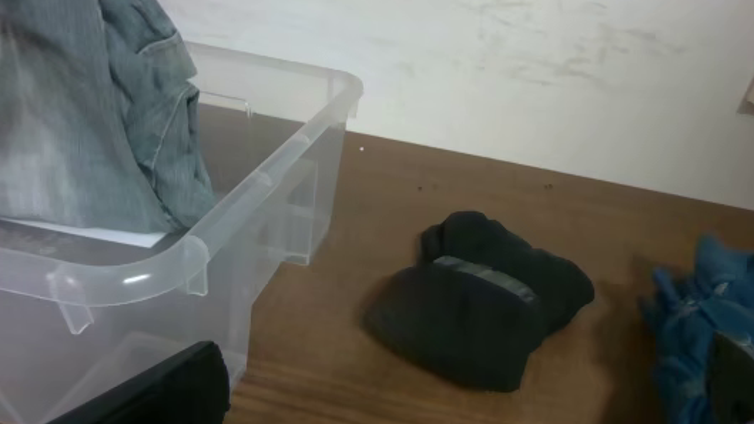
Lateral offset direction of the jeans at (131, 133) relative to the TCP: left or right?
=> left
Tell me the sideways distance I'd have to cover to line up with the black garment at (465, 317). [cm]
=> right by 1.1
How far back from the lens is the jeans at (131, 133) (cm)? Leave out the unit.
=> 32.0
tcp to the black garment at (465, 317) along the approach axis, how far
[cm] Leave out the unit.
=> 16.6
